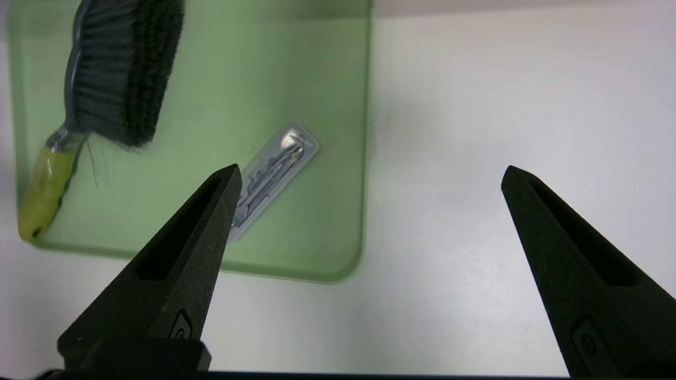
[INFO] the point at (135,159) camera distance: 0.340 metres
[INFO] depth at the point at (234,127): 0.314 metres
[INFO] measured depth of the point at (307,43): 0.294 metres
